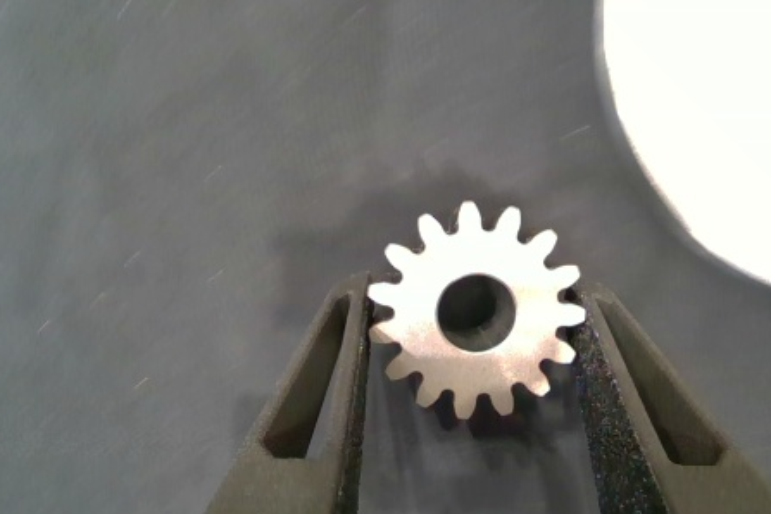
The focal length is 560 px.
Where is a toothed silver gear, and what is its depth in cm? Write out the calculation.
Position in the image: (476, 250)
Opposite edges: (466, 202), (483, 394)
Apparent span = √((483 − 466)² + (394 − 202)²) = 193 px
Physical span ≈ 3.9 cm
Depth = focal length × physical span ÷ apparent span = 560 × 3.9 ÷ 193 = 11.3 cm
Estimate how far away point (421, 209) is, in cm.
13.3
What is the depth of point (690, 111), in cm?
13.2
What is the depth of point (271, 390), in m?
0.14
